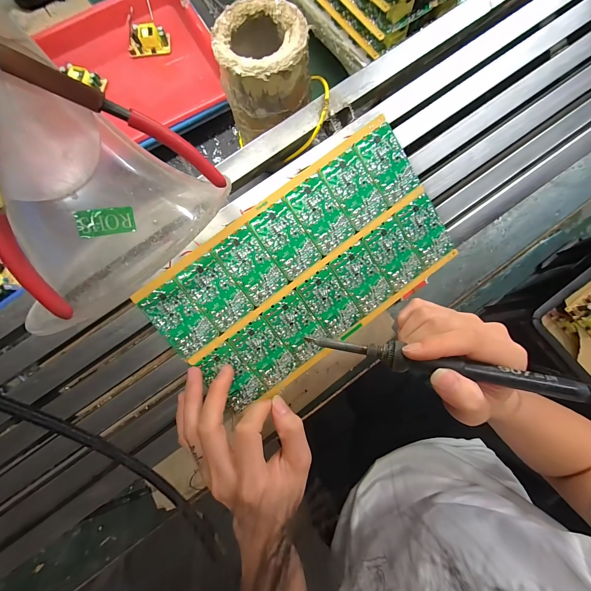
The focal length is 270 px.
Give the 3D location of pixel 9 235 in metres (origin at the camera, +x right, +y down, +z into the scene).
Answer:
(-0.140, -0.029, 0.129)

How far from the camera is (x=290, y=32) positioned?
0.852 ft

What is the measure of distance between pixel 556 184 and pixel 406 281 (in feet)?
1.065

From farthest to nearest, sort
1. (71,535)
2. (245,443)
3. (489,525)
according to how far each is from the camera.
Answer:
(71,535), (489,525), (245,443)

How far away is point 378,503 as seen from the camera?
1.280 ft

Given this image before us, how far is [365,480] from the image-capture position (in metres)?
0.415

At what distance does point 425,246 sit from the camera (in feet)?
0.841

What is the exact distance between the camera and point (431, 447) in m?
0.424

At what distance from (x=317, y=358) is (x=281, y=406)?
54mm

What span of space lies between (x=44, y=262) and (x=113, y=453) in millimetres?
163

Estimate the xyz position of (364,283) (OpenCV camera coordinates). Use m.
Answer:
(0.065, -0.011, 0.252)

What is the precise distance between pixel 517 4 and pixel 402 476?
23.97 inches

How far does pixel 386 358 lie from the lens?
20.5 cm

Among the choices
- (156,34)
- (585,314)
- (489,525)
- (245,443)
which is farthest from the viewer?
(585,314)

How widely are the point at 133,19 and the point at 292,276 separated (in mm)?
494

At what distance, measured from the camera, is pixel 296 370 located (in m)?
0.253

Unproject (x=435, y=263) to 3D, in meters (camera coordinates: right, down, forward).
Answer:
(0.137, -0.031, 0.262)

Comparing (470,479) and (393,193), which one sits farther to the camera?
(470,479)

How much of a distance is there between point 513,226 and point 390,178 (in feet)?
0.846

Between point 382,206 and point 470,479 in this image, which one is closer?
point 382,206

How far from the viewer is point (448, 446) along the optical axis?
1.443ft

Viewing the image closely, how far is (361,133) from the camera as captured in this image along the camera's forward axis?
23.0cm
